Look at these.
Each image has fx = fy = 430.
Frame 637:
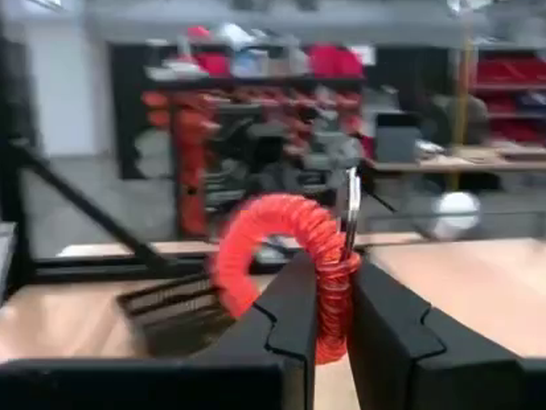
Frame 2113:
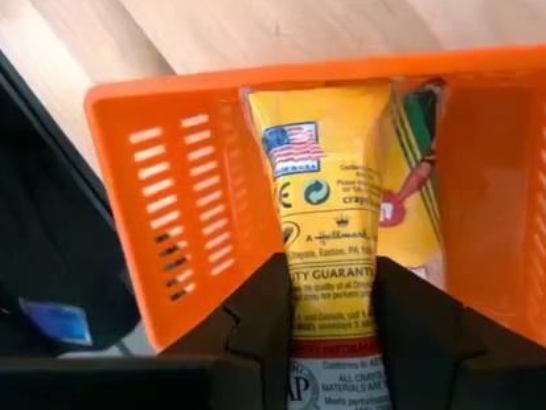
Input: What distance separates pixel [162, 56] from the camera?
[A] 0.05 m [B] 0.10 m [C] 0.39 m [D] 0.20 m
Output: D
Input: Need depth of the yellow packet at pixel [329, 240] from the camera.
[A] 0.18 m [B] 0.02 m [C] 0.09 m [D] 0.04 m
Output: C
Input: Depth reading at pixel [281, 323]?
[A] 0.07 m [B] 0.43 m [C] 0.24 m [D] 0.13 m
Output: A
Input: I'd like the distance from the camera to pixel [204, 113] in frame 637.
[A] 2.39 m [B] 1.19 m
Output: A
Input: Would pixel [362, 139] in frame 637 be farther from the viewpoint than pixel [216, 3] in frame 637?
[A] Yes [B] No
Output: B
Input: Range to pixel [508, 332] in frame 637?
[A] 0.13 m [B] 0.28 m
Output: B
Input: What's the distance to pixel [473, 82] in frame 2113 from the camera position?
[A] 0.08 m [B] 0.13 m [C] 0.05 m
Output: B
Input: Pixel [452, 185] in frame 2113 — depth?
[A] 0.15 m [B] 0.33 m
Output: A
